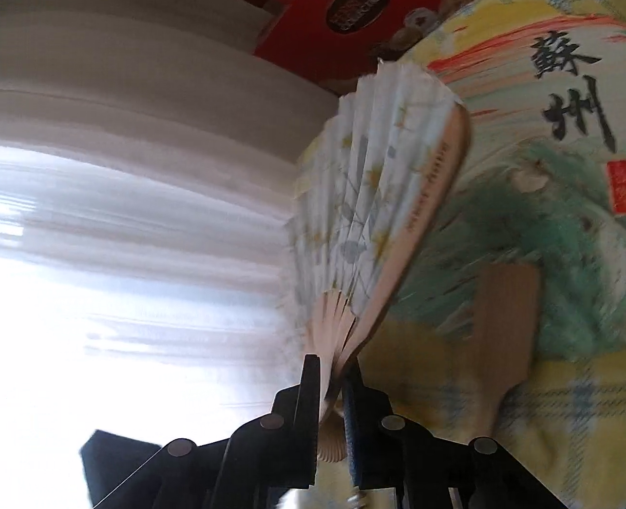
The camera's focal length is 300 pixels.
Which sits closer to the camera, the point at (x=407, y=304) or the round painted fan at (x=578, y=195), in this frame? The round painted fan at (x=578, y=195)
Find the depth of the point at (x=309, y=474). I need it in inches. 2.4in
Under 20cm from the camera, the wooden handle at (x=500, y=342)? Yes
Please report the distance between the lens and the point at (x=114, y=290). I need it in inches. 11.4in
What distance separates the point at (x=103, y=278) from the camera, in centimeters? 28.1cm
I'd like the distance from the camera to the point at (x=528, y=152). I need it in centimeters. 9.9cm
